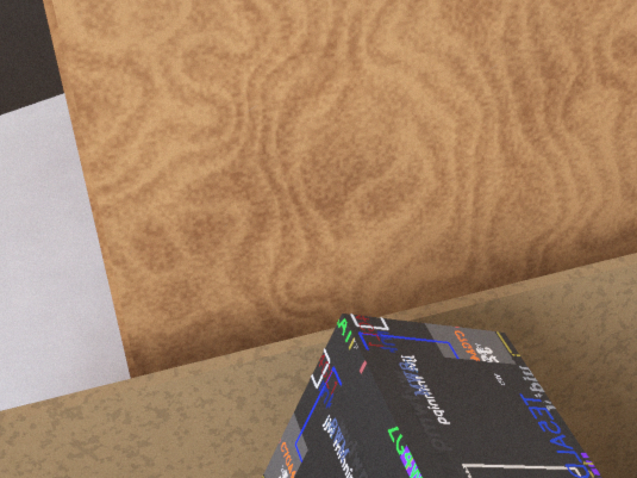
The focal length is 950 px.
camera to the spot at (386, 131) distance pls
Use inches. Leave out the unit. 17.5
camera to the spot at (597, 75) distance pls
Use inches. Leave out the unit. 18.2
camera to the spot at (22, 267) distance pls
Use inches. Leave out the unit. 29.1
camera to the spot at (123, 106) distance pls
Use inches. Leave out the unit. 15.9
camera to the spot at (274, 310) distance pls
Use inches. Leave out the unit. 19.2
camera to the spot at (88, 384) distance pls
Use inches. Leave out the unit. 24.8
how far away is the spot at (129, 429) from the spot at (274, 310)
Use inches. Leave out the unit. 4.7
